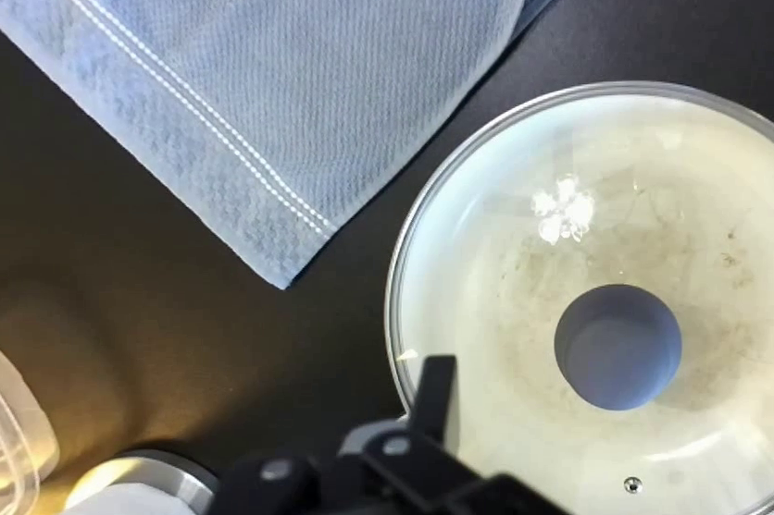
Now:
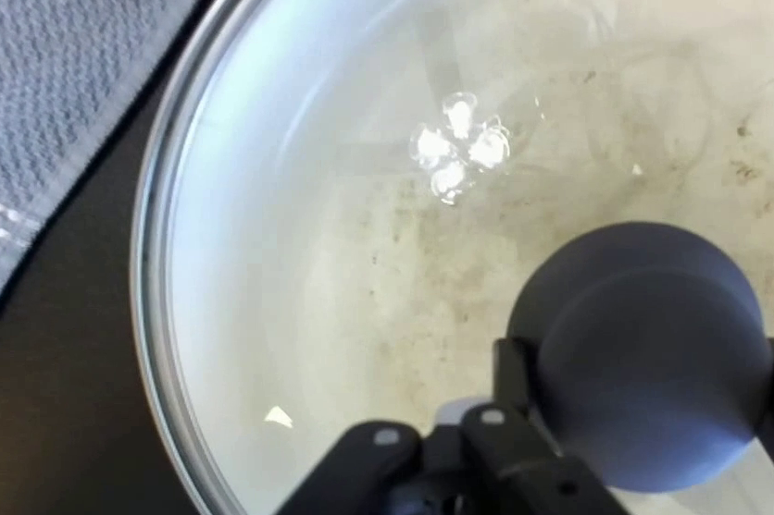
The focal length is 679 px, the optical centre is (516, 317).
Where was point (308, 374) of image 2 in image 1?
[456, 333]
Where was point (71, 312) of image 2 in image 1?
[342, 276]
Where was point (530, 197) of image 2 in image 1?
[597, 256]
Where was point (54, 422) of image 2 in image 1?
[321, 333]
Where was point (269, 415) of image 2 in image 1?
[433, 351]
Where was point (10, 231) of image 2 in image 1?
[322, 230]
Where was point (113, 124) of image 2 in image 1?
[384, 184]
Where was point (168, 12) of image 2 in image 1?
[424, 131]
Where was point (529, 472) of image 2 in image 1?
on the gripper
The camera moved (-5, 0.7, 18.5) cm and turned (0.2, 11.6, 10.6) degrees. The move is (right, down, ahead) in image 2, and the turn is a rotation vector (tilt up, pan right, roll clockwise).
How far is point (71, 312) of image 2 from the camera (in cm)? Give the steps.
Same point in image 1: (342, 276)
Lens distortion: small
Corrected for the turn = (342, 276) rotated by (-0.2, -11.6, -10.6) degrees = (181, 324)
Parallax in x = 181 − 71 = 110 px
Pixels from centre = 181 − 516 = -335 px
Depth = (focal length × move right − pixels from centre × move ahead) ÷ parallax = (679 × (-5) − (-335) × 18.5) ÷ 110 = (-3395 − (-6197.5)) ÷ 110 = 2802.5 ÷ 110 = 25.5 cm
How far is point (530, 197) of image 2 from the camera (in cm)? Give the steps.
Same point in image 1: (597, 256)
Lens distortion: small
Corrected for the turn = (597, 256) rotated by (-0.2, -11.6, -10.6) degrees = (447, 257)
Parallax in x = 447 − 530 = -83 px
Pixels from centre = 447 − 516 = -69 px
Depth = (focal length × move right − pixels from centre × move ahead) ÷ parallax = (679 × (-5) − (-69) × 18.5) ÷ (-83) = (-3395 − (-1276.5)) ÷ (-83) = -2118.5 ÷ (-83) = 25.5 cm
